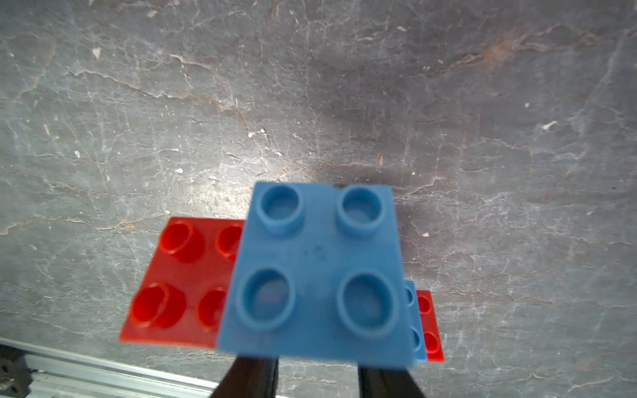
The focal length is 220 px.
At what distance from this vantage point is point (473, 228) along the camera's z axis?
0.164m

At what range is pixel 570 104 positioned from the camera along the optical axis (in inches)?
5.23

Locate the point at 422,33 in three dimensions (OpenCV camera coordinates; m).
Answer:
(0.061, -0.082, 0.124)

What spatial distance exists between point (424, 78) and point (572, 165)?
11.5 cm

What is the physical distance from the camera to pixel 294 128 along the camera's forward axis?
0.144 m

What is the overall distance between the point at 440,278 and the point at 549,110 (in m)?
0.126

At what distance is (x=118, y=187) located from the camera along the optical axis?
0.539 ft

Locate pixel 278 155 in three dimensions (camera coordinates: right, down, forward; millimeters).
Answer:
(-24, -24, 151)

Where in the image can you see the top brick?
(317,275)

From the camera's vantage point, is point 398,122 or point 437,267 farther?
point 437,267

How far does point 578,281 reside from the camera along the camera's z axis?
177 mm

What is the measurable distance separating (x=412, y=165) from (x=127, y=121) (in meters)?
0.192

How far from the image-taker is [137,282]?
0.196 metres

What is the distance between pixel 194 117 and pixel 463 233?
20.3 centimetres

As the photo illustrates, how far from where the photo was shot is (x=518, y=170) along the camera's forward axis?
0.486 feet

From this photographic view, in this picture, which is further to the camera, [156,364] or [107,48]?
[107,48]

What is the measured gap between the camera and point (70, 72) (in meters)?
0.138

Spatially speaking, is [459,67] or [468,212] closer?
[459,67]
